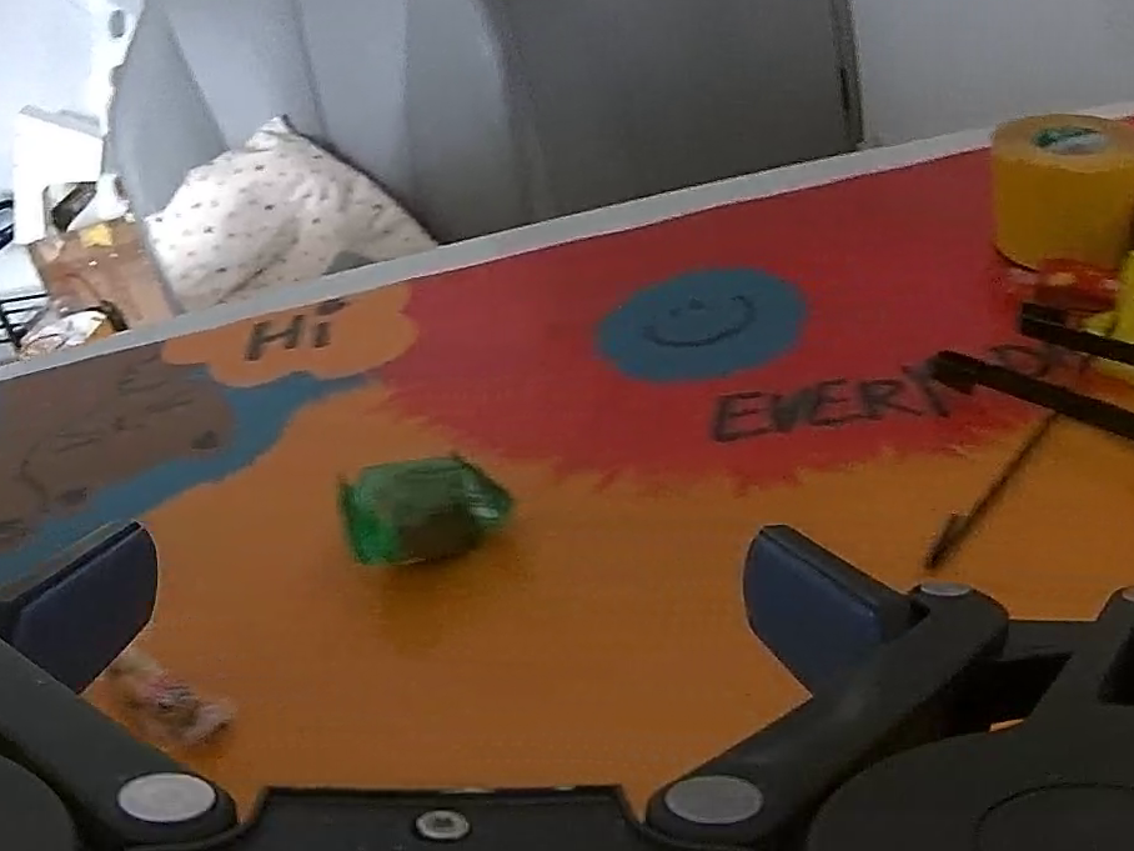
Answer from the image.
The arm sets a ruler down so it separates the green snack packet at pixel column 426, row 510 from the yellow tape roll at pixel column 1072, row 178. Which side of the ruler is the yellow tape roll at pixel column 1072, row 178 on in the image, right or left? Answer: Right.
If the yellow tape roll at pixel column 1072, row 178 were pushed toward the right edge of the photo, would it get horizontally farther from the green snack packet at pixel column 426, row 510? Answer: Yes.
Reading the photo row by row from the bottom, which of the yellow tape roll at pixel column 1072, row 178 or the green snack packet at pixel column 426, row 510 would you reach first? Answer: The green snack packet.
